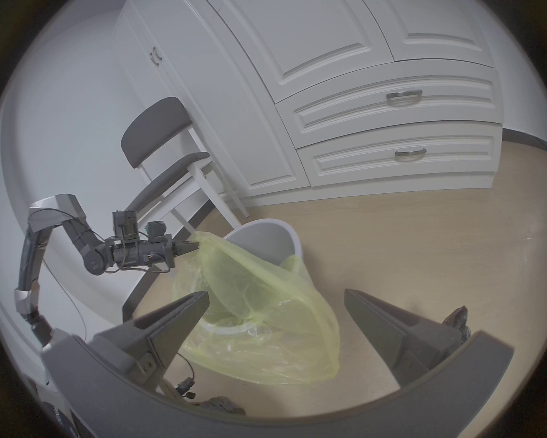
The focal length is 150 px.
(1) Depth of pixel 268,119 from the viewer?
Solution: Maybe 48.7 cm.
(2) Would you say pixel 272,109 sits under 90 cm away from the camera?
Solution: Yes.
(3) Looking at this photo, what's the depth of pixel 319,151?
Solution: Pixel 319,151 sits about 50.4 cm away.
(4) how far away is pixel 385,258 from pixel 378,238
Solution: ~7.3 cm
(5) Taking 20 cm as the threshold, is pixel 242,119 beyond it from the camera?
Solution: Yes.
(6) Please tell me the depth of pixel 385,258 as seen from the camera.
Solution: I'd estimate 34.1 cm.
